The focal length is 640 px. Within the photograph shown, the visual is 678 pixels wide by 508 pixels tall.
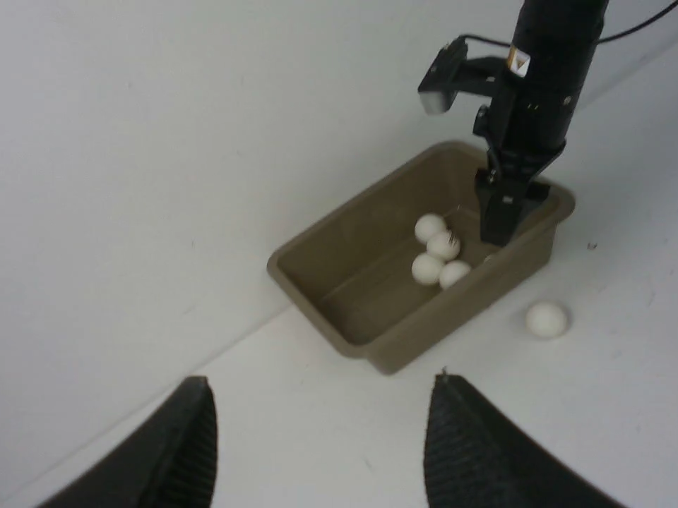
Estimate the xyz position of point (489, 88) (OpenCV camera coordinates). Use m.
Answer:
(0.115, -0.127, 0.499)

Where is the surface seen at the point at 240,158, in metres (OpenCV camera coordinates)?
(-0.109, -0.106, 0.700)

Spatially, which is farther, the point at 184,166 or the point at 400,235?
the point at 400,235

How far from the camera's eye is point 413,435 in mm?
634

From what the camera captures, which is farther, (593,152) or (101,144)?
(593,152)

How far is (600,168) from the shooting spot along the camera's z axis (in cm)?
82.7

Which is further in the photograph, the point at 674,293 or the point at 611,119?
the point at 611,119

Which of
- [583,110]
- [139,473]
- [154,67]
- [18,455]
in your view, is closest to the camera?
[139,473]

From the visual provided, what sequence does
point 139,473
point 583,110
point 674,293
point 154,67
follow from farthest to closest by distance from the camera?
point 583,110
point 674,293
point 154,67
point 139,473

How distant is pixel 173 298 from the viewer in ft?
2.43

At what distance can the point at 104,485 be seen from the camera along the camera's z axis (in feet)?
0.25

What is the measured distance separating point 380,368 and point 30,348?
14.89 inches

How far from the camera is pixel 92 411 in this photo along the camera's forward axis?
29.87 inches

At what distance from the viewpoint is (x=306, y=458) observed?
65.6 cm

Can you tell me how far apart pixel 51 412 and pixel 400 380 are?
0.41 metres

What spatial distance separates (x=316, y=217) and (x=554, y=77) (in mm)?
384

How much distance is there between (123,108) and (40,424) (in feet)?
1.27

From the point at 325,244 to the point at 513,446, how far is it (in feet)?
2.30

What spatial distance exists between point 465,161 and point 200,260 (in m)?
0.35

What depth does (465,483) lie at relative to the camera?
9.5cm

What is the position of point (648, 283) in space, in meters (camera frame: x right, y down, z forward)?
(0.318, 0.031, 0.676)

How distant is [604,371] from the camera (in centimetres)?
61.9

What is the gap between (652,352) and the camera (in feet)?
2.02
